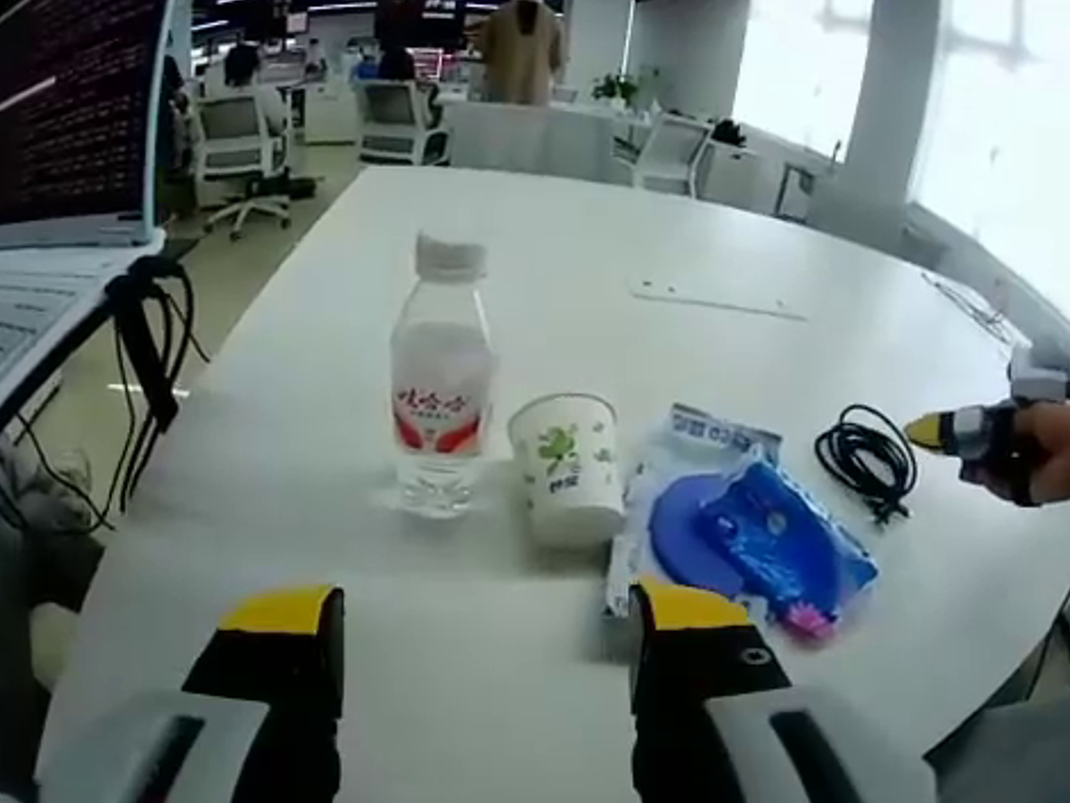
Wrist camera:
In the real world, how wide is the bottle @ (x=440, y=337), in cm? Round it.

5 centimeters

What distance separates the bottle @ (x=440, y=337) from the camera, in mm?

The bottle @ (x=440, y=337) sits about 214 millimeters away.

